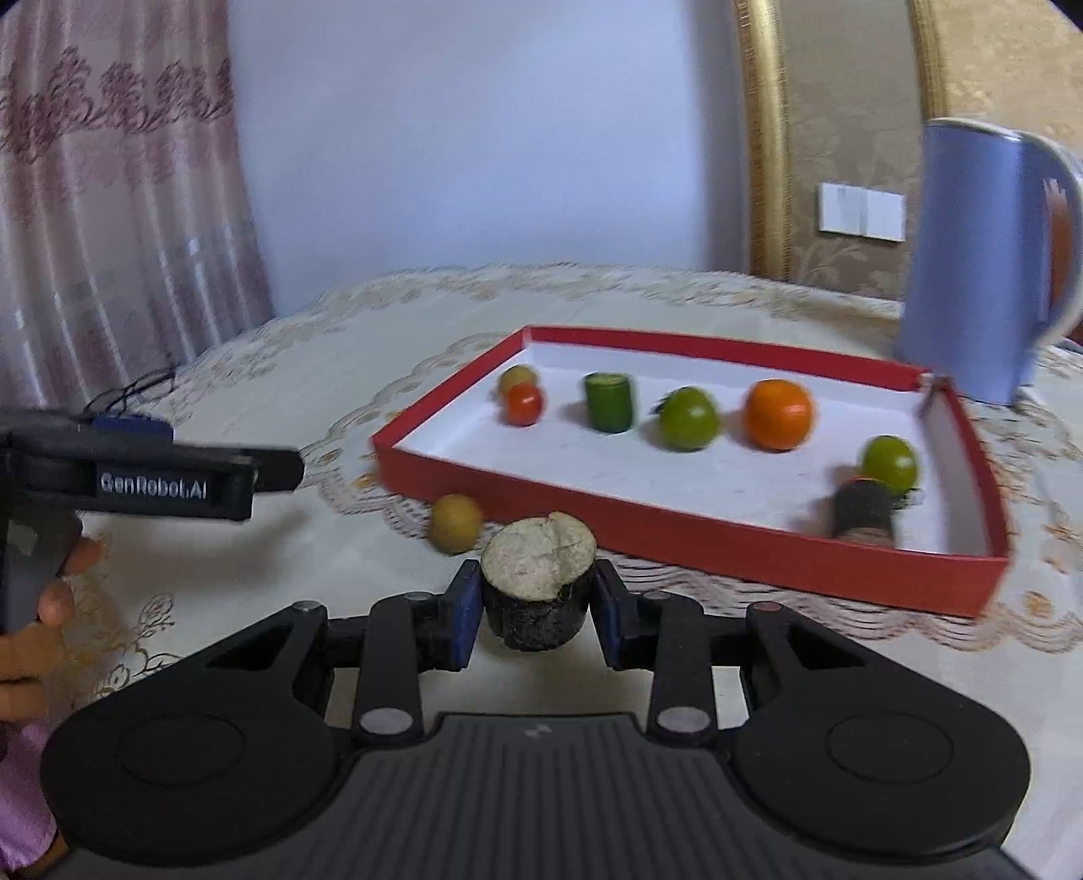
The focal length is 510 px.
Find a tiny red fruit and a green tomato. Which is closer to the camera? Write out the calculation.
Tiny red fruit: pixel (524, 401), depth ≈ 31.0 cm
Green tomato: pixel (690, 423), depth ≈ 26.3 cm
Depths: 26.3 < 31.0
Answer: green tomato
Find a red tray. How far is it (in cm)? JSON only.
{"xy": [652, 508], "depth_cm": 19.0}
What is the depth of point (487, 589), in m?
0.125
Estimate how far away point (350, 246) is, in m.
1.104
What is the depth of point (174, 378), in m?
0.489
